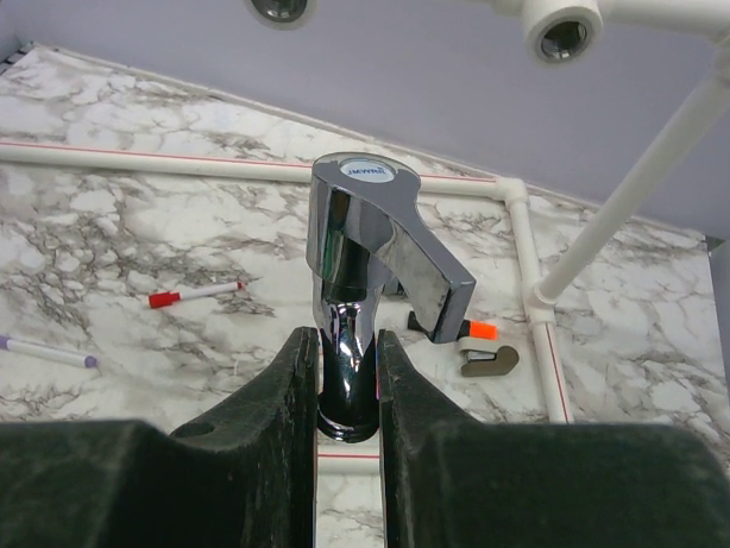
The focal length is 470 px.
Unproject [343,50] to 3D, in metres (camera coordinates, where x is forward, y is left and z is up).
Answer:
(0.630, 0.030, 0.301)

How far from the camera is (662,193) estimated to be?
0.674m

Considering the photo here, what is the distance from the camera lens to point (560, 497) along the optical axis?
0.108 feet

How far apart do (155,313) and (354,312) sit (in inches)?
18.69

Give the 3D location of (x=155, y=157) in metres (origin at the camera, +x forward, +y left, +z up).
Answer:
(0.654, 0.294, 0.163)

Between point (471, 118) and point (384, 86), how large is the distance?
130 mm

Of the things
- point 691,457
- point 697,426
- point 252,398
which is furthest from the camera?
point 697,426

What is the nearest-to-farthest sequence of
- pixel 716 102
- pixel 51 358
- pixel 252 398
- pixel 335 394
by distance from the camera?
pixel 252 398
pixel 335 394
pixel 716 102
pixel 51 358

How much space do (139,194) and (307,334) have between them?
576 mm

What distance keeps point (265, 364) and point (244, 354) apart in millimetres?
429

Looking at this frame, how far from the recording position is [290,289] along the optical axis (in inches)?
22.44

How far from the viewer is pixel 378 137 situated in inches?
28.84

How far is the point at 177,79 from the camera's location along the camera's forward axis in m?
0.755

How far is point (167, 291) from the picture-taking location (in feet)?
1.789

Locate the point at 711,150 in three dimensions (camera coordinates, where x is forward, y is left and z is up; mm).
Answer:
(601, -453, 162)

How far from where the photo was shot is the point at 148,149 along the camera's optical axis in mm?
668

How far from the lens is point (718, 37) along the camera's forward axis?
9.89 inches

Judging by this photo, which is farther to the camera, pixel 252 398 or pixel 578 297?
pixel 578 297

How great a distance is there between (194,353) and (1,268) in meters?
0.257

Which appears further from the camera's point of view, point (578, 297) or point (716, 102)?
point (578, 297)

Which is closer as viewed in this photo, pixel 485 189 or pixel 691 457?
pixel 691 457

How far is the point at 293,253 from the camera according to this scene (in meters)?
0.599

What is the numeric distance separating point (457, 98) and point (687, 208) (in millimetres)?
384
